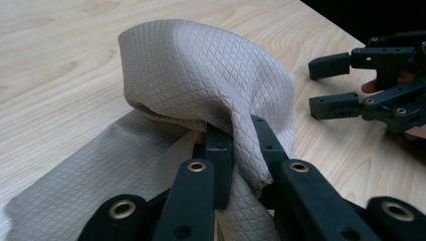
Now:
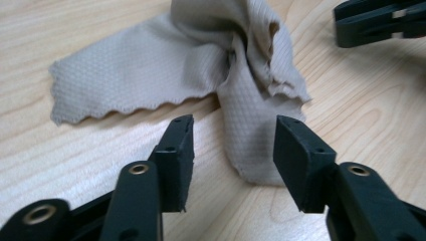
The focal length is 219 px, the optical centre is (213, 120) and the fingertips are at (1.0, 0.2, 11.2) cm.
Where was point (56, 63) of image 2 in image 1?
[15, 202]
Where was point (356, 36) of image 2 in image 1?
[328, 113]
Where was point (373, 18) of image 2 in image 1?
[342, 101]
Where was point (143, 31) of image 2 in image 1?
[119, 133]
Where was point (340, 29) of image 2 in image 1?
[314, 106]
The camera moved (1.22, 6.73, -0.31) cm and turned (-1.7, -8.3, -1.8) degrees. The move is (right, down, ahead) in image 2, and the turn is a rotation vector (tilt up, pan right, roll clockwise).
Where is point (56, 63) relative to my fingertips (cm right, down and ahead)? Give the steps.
In image 1: (15, 202)
Lens distortion: small
With the camera's turn undone = (15, 202) rotated by (1.7, 8.3, 1.8) degrees = (66, 181)
Shift in y = 181 - 63 = 118 px
Pixels from centre = 181 - 120 = 61 px
Depth = (focal length · move down - pixels from centre · move ahead) / shift = (219 · 6.73 - 61 · (-0.31)) / 118 = (1473.87 - (-18.91)) / 118 = 1492.78 / 118 = 12.7 cm
Right of the camera = (x - centre x) · depth / focal length = (56 - 213) · 12.7 / 219 = -9.1 cm
Down from the camera = (y - centre y) · depth / focal length = (63 - 120) · 12.7 / 219 = -3.3 cm
Offset = (right, down, depth) - fingertips = (-9.1, -3.3, 12.7) - (1.0, 0.2, 11.2) = (-10.1, -3.5, 1.5) cm
If I closed now, would that point be between the fingertips? no
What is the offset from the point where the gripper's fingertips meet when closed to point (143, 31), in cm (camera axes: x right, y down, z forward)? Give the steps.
In image 1: (119, 133)
Lens distortion: small
With the camera's turn undone = (119, 133) rotated by (1.7, 8.3, 1.8) degrees = (154, 124)
Shift in y = 124 - 31 = 93 px
Pixels from centre = 124 - 120 = 4 px
Depth = (focal length · move down - pixels from centre · move ahead) / shift = (219 · 6.73 - 4 · (-0.31)) / 93 = (1473.87 - (-1.24)) / 93 = 1475.11 / 93 = 15.9 cm
Right of the camera = (x - centre x) · depth / focal length = (143 - 213) · 15.9 / 219 = -5.1 cm
Down from the camera = (y - centre y) · depth / focal length = (31 - 120) · 15.9 / 219 = -6.5 cm
Offset = (right, down, depth) - fingertips = (-5.1, -6.5, 15.9) - (1.0, 0.2, 11.2) = (-6.1, -6.7, 4.7) cm
If I closed now, would that point be between the fingertips? no
